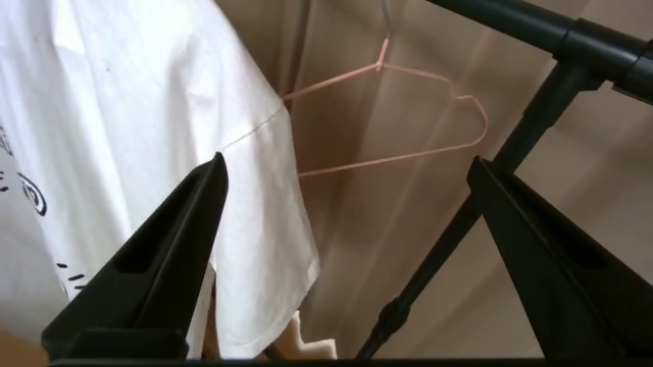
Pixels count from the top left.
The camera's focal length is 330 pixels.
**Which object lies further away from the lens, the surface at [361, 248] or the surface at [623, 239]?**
surface at [361, 248]

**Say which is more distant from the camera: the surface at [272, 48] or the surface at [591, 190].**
surface at [272, 48]

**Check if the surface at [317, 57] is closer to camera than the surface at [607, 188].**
Nope.

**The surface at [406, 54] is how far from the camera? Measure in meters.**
0.524

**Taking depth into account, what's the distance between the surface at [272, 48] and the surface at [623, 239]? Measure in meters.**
0.649

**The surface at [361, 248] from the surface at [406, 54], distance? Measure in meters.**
0.508

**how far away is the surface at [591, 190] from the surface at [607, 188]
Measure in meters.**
0.018

